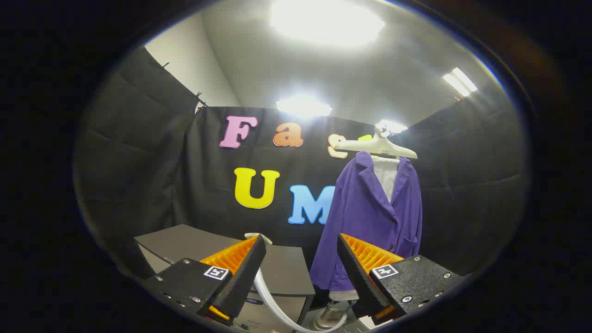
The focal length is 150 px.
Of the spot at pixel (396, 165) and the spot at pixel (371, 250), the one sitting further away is the spot at pixel (396, 165).
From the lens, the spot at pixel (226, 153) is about 98.3 centimetres away.
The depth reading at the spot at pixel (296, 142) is 112.6 centimetres.
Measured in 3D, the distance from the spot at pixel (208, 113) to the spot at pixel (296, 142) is 81.7 centimetres.
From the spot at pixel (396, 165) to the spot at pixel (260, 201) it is 81.6 centimetres.
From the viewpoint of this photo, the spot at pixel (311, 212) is 100.2 centimetres away.
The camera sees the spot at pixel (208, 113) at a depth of 101.7 centimetres.
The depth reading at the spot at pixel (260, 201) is 95.8 centimetres.
